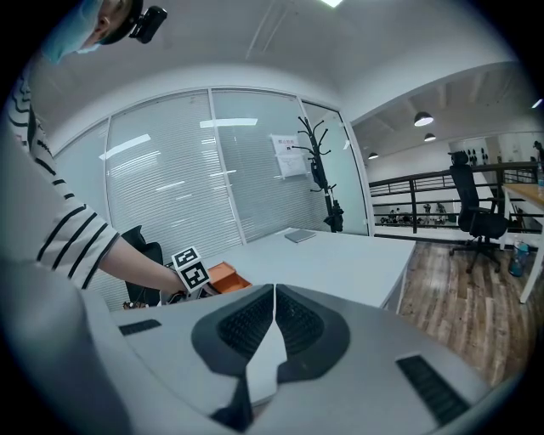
<question>Give me the depth of the point at (229,136).</question>
<answer>From the viewpoint of this photo, the point at (229,136) is 1042 millimetres away.</answer>
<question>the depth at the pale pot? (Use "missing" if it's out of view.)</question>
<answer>missing</answer>
<question>Depth to the point at (251,148), please.</question>
<answer>The estimated depth of the point at (251,148) from the camera is 1130 millimetres.</answer>
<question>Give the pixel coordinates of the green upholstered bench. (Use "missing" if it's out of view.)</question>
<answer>missing</answer>
